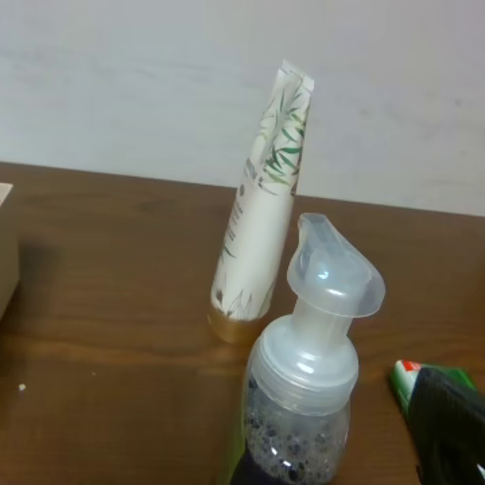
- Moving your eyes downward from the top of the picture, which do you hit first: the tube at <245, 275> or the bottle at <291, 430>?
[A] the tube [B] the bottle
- [A] the tube
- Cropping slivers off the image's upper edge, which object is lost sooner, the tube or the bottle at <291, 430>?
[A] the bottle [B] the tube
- [B] the tube
